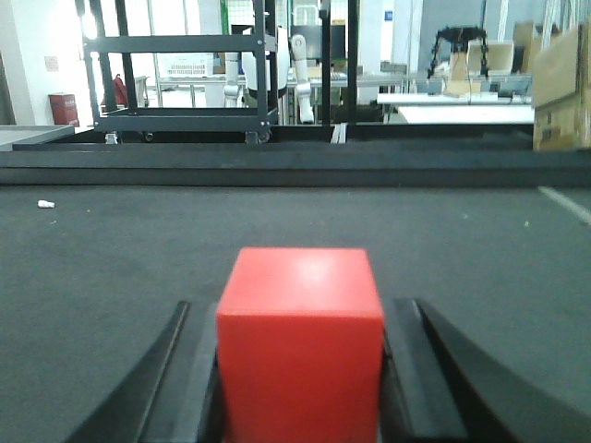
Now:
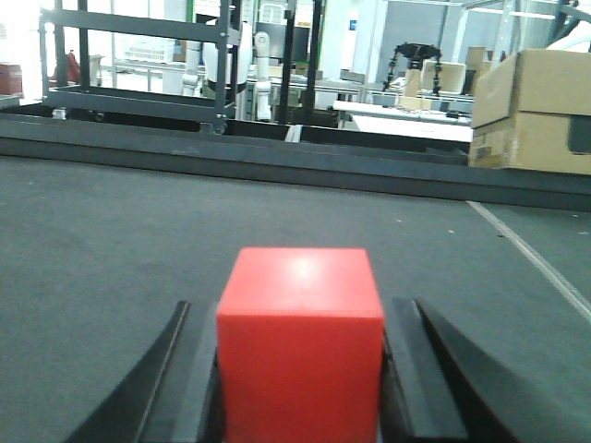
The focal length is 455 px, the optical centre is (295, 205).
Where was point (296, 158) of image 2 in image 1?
[346, 159]
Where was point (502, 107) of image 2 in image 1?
[568, 83]
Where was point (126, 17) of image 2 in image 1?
[165, 37]
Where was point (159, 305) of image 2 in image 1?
hidden
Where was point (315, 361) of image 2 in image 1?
moved
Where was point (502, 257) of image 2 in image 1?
[589, 248]
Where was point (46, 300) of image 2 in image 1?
[111, 332]
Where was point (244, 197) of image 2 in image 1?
[296, 205]
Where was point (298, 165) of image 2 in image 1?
[349, 167]
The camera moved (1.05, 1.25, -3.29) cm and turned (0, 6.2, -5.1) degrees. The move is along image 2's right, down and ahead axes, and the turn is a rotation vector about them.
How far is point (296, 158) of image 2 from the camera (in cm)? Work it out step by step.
In image 1: (346, 159)
Lens distortion: small
Without the rotation = (346, 159) rotated by (0, -6.2, 5.1) degrees = (300, 162)
Disparity in x = 300 − 296 = 4 px, too small to triangulate
Depth ≈ 100.4 cm
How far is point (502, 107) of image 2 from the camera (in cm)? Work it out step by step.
In image 1: (568, 83)
Lens distortion: small
Without the rotation = (568, 83) rotated by (0, -6.2, 5.1) degrees = (514, 111)
Disparity in x = 514 − 502 = 12 px
Pixels from centre = 514 − 295 = 219 px
Depth = (focal length × move right − pixels from centre × move ahead) / disparity = (455 × 1.05 − 219 × (-3.29)) / 12 = (477.75 − (-720.51)) / 12 = 1198.26 / 12 = 99.9 cm
